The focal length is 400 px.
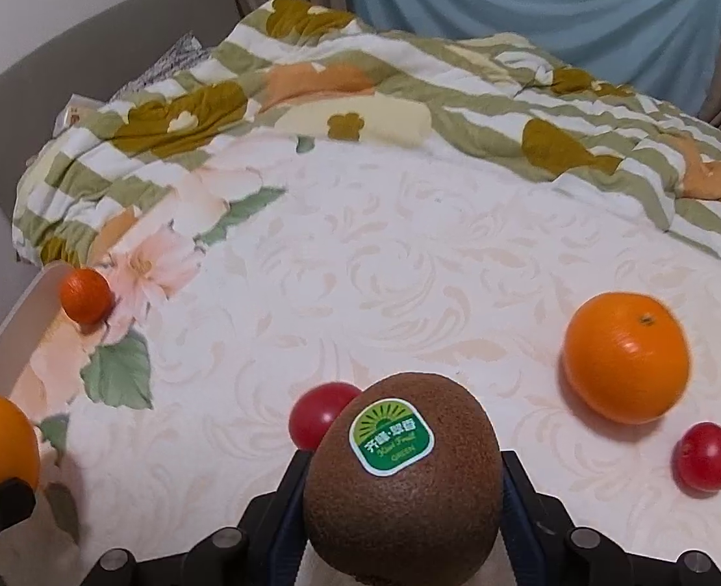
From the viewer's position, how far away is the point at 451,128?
62.5 centimetres

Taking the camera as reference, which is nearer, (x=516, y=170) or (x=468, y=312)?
(x=468, y=312)

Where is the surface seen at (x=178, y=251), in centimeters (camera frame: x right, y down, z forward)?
(-12.3, -3.2, 25.0)

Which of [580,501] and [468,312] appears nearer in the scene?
[580,501]

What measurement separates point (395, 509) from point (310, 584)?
80mm

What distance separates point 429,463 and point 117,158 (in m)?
0.920

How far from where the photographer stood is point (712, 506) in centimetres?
10.5

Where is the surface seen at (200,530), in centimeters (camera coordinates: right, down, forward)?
(-7.0, 9.5, 13.5)

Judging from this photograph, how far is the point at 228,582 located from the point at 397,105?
2.358 feet

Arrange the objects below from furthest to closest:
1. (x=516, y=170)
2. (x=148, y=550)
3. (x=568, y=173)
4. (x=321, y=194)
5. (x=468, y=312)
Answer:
(x=516, y=170), (x=568, y=173), (x=321, y=194), (x=468, y=312), (x=148, y=550)

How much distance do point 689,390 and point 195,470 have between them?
240mm

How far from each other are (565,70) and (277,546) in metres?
1.155

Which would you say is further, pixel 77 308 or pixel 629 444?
pixel 77 308

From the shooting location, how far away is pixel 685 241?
0.468 m

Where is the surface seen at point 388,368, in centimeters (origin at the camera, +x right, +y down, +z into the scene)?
(1.2, 3.3, 17.4)

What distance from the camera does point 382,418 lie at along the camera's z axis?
8.9cm

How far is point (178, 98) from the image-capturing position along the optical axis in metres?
0.838

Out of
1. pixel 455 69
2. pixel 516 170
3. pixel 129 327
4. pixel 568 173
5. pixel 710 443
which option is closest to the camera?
pixel 710 443

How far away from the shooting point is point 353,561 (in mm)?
76

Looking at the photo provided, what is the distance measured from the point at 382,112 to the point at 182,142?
17.79 inches

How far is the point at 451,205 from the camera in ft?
0.799

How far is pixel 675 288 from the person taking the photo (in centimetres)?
18.5

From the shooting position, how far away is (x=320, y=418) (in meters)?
0.136
